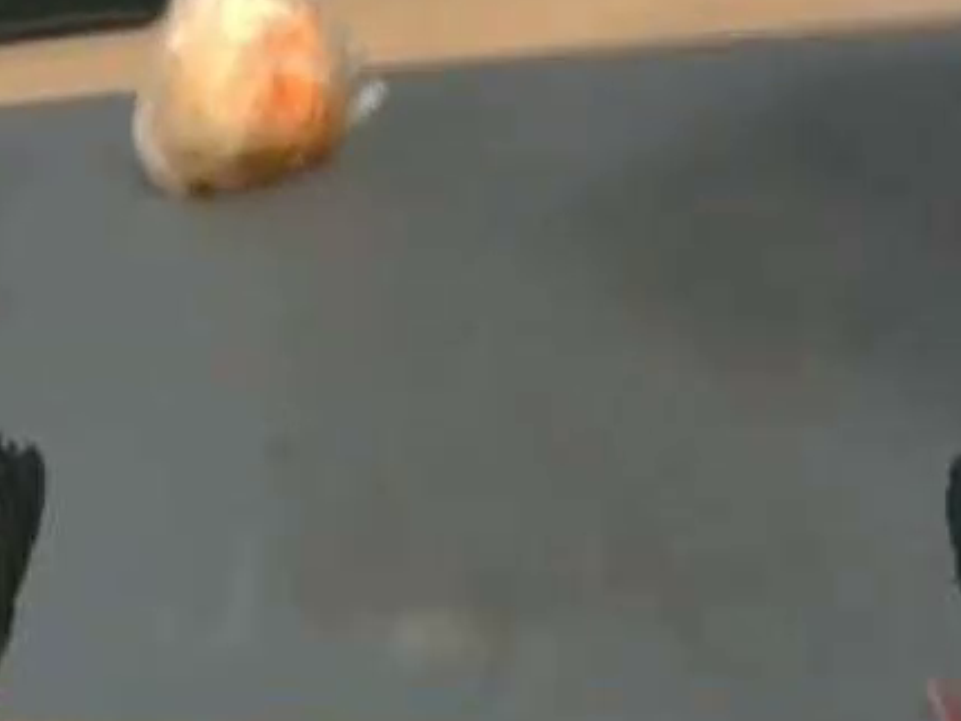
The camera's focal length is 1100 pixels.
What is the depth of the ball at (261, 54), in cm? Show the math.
True size: about 8.9 cm
Edge pixels: (134, 116), (330, 22)
Size in the image = sqrt((330 - 134)^2 + (116 - 22)^2) = 217 px
Depth = focal length * true size / size in the image = 1100 * 8.9 / 217 = 45.1 cm
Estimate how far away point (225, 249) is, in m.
0.430
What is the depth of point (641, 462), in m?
0.286
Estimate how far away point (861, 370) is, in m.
0.302
